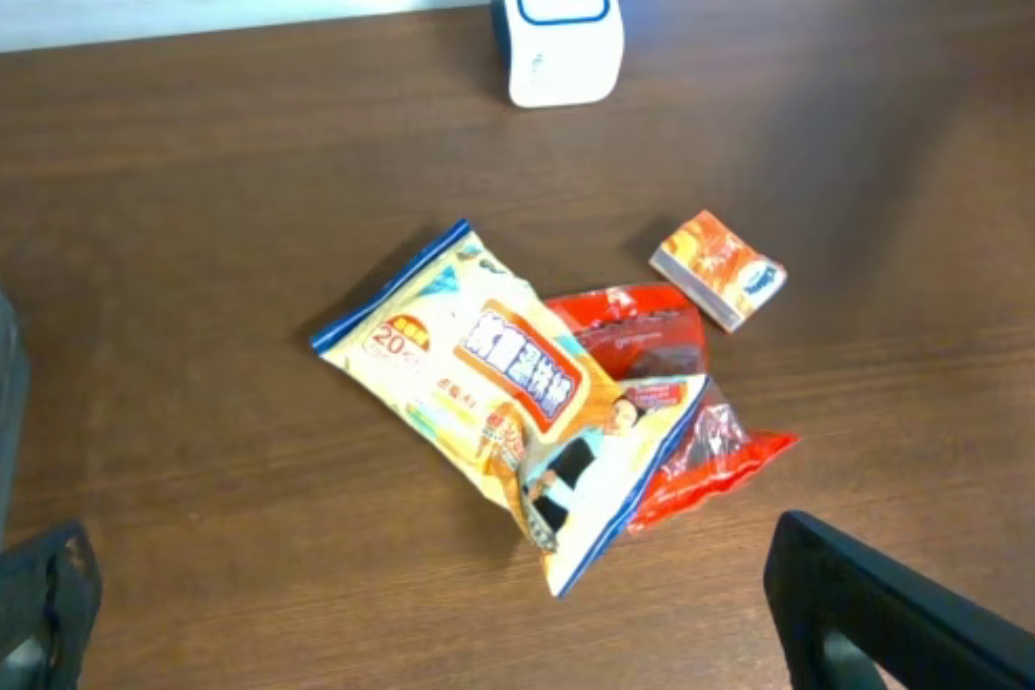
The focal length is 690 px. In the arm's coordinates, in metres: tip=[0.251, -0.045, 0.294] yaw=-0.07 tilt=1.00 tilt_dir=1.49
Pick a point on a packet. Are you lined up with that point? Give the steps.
Packet: pixel (457, 346)
Spot straight below the gripper: (417, 675)
Offset right in the image ≈ 0.019 m
Offset up in the image ≈ 0.171 m
Image right, in the arm's axes = (cos(yaw), sin(yaw)) = (cos(-0.07), sin(-0.07)) = (0.998, -0.070)
Image up, in the arm's axes = (-sin(yaw), cos(yaw)) = (0.070, 0.998)
Move = offset right × image right + offset up × image up = 0.019 × (0.998, -0.070) + 0.171 × (0.070, 0.998) = (0.031, 0.169) m
Target = tip + move = (0.251, -0.045) + (0.031, 0.169) = (0.282, 0.124) m
Length of the move = √(0.031² + 0.169²) = 0.172 m
Lined up (within 0.02 m)? 0.172 ≥ 0.02, so no
